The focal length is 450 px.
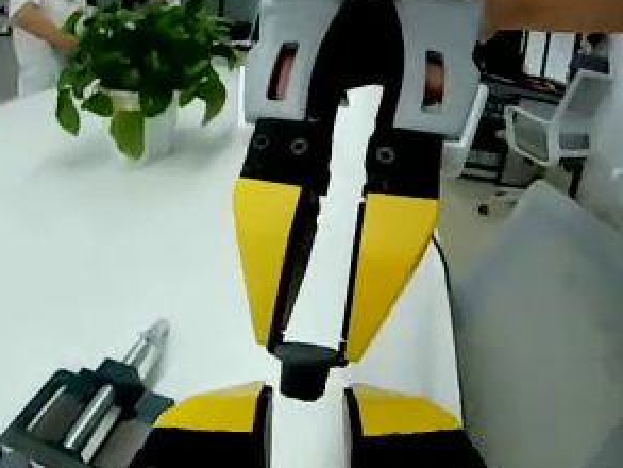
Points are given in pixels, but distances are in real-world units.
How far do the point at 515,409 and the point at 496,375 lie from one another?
0.146 feet

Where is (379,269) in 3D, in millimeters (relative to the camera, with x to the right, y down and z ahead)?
(18, 9, 116)

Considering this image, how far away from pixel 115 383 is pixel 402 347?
0.840 ft

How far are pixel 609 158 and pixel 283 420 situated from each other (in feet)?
7.952

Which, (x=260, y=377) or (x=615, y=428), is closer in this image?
(x=615, y=428)

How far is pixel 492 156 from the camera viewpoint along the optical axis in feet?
9.479

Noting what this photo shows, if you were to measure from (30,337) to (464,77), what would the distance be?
0.401 m

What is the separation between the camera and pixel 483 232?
7.325 feet

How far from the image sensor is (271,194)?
130 mm

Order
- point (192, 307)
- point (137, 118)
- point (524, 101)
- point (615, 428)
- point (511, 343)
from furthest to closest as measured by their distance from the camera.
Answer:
point (524, 101)
point (137, 118)
point (192, 307)
point (511, 343)
point (615, 428)

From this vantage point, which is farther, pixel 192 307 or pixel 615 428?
pixel 192 307

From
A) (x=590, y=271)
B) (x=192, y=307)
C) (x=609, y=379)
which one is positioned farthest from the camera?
(x=192, y=307)

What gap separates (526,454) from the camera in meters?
0.275

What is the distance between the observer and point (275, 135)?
0.136 m

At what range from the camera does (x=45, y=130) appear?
885 mm

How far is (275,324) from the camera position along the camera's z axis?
0.403 feet

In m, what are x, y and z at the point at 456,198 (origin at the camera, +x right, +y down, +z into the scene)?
(0.888, -0.207, 2.658)

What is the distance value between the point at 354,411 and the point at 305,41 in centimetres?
11.8

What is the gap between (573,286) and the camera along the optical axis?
1.083ft

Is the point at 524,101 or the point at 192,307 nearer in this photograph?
the point at 192,307

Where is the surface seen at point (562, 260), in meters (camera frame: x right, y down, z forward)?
(0.222, 0.027, 0.354)

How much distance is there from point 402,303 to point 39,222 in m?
0.477

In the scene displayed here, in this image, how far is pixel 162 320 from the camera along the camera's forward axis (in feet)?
1.279
